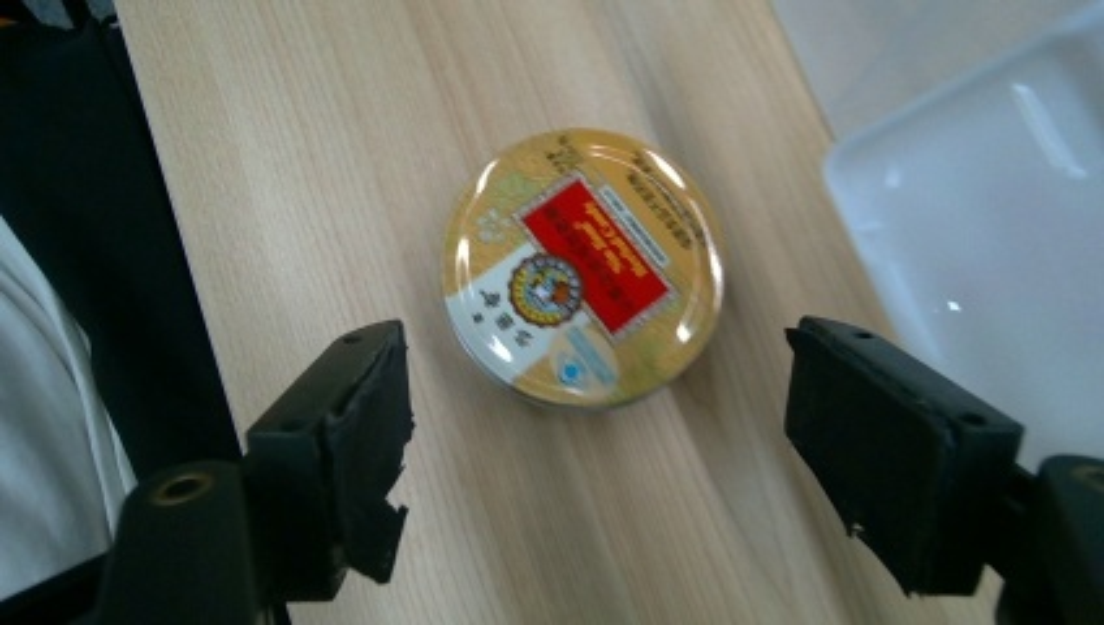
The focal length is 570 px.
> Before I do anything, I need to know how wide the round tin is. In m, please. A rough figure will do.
Approx. 0.07 m
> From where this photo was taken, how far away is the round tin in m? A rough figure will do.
Approx. 0.14 m
